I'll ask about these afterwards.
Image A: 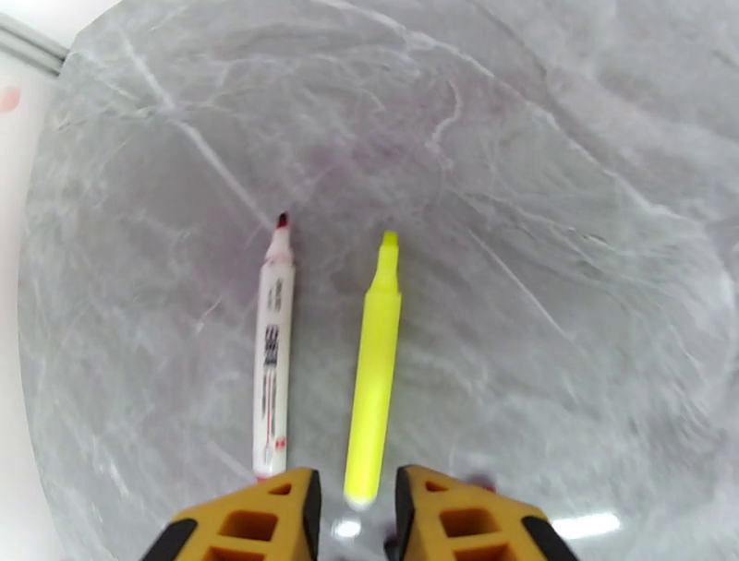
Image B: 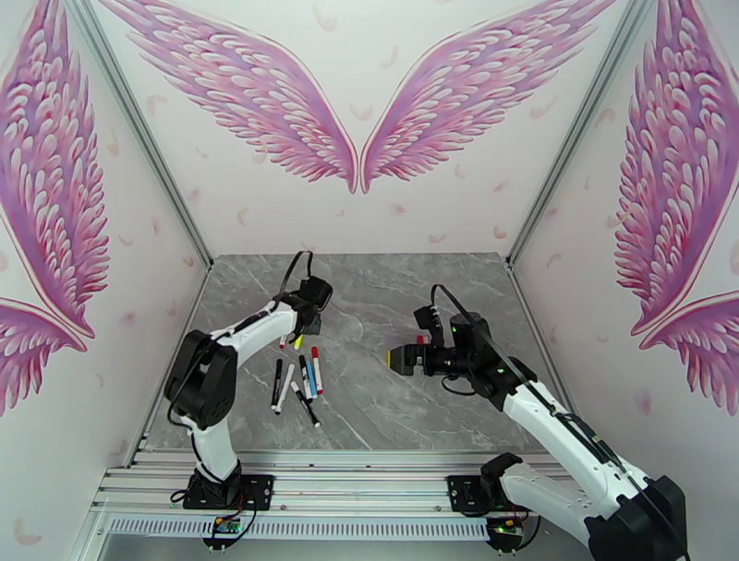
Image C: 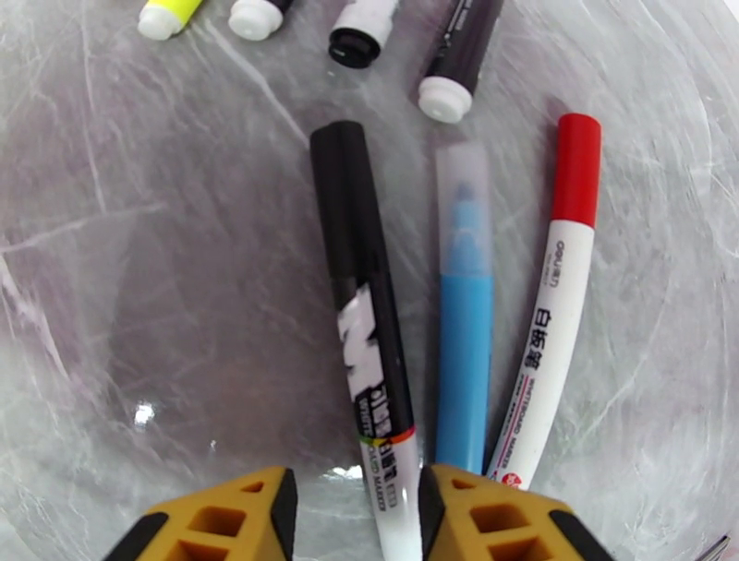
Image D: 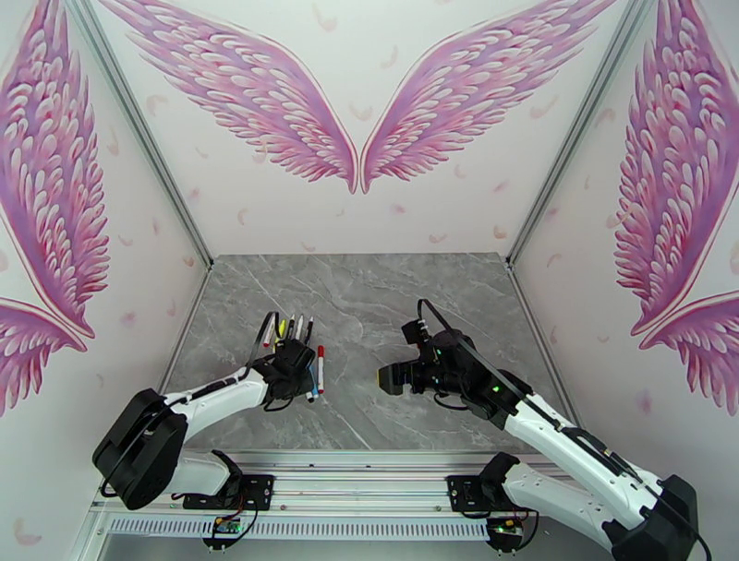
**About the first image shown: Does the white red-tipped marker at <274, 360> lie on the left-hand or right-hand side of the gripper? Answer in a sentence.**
The white red-tipped marker at <274, 360> lies to the gripper's left.

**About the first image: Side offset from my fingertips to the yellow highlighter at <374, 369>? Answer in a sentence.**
The horizontal offset in the image from the tool tip to the yellow highlighter at <374, 369> is 3 mm right.

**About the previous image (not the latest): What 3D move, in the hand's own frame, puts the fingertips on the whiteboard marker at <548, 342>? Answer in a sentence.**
To bring the fingertips to the whiteboard marker at <548, 342>, the gripper must move 53 mm right, 23 mm up and 28 mm forward.

